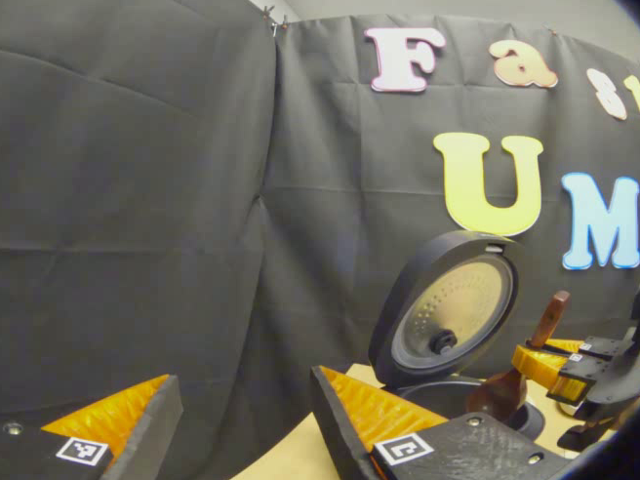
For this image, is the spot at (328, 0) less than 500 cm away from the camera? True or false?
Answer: true
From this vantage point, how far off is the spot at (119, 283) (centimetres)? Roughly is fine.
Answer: That's 54 cm.
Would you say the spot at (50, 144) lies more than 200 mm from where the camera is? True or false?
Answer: true
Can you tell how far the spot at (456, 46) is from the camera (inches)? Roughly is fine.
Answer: Estimated at 34 in.
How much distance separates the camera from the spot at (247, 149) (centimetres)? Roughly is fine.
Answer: I'd estimate 92 cm.
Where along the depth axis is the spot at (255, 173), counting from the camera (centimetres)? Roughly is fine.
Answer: Roughly 96 cm.
